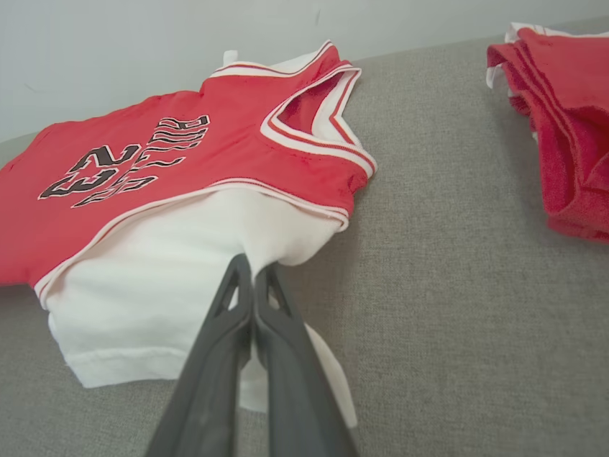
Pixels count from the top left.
### How much distance separates the camera from the jersey at pixel 122,176? Use a full sentence.
The range from the camera to the jersey at pixel 122,176 is 10.3 in.

### How much farther into the scene does the spot at pixel 8,158 lie than the spot at pixel 23,318? Use a full sentence.
With the spot at pixel 23,318 set to zero depth, the spot at pixel 8,158 sits at 7.9 in.

### How far back from the lens is the spot at pixel 458,122? Use a full sentence.
From the lens, the spot at pixel 458,122 is about 9.2 in away.

### Please report the distance between the lens and the spot at pixel 602,281. Use a full sentence.
Seen from the camera, the spot at pixel 602,281 lies at a depth of 6.1 in.

### camera to the spot at pixel 313,152 distance pls
Use a full sentence.
The camera depth at the spot at pixel 313,152 is 8.5 in.

